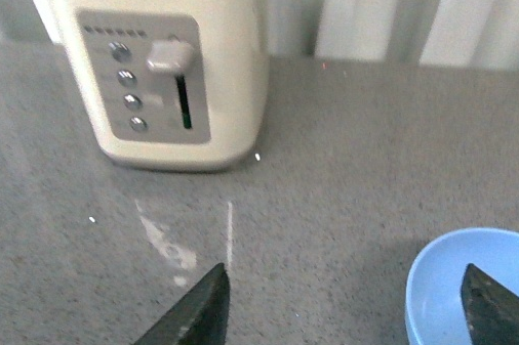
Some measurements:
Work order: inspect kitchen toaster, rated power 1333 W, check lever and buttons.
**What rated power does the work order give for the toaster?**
The work order gives a rated power of 1333 W.

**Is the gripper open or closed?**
Open

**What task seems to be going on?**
Possibly operating a toaster

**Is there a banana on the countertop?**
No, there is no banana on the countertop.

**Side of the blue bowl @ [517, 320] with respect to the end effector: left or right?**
Right.

